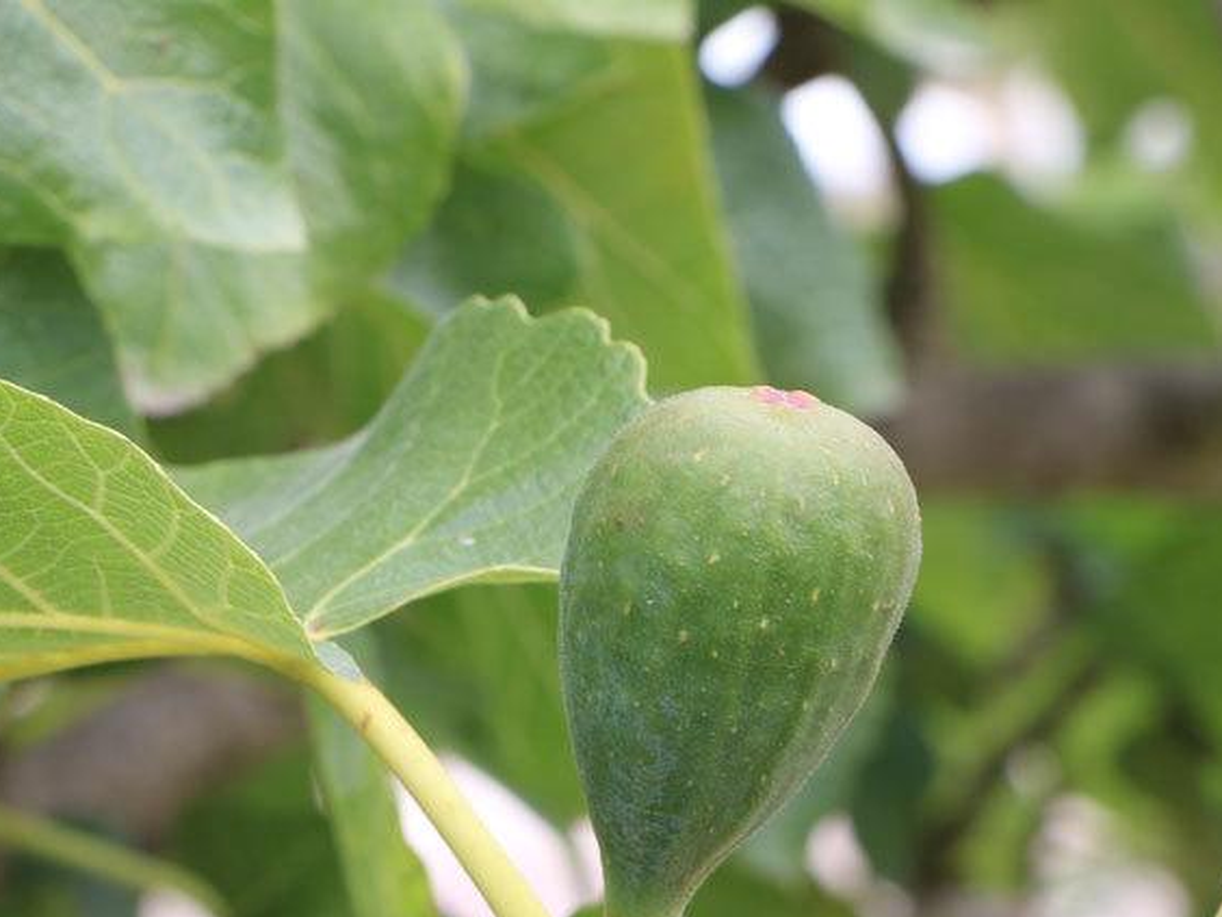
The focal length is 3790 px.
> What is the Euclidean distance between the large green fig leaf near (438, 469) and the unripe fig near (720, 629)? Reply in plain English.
Measured in 3D, the distance from the large green fig leaf near (438, 469) to the unripe fig near (720, 629) is 8.5 cm.
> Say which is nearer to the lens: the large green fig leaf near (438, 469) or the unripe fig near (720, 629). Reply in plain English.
Of the large green fig leaf near (438, 469) and the unripe fig near (720, 629), the one in front from the camera's view is the unripe fig.
